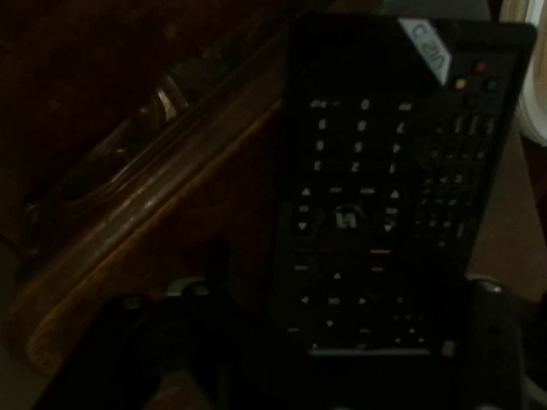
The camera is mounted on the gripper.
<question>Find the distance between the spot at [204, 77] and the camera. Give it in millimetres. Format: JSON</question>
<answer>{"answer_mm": 187}</answer>
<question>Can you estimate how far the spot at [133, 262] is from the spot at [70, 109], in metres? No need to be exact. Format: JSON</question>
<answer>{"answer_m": 0.12}</answer>
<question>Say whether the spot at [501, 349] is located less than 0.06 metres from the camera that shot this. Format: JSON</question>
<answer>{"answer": false}</answer>
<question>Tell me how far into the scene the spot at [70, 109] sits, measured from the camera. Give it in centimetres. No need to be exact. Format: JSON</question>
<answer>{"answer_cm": 22}</answer>
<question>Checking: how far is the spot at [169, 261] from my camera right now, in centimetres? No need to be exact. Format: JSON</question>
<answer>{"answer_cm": 15}</answer>
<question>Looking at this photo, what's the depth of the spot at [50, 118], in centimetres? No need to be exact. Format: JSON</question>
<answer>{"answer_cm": 22}</answer>
